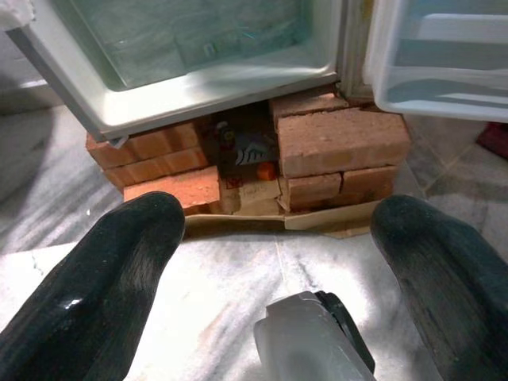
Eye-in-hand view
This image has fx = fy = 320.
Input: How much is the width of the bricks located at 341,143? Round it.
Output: 11 centimetres
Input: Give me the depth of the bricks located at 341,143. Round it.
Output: 53 centimetres
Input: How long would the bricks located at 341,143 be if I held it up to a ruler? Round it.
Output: 21 centimetres
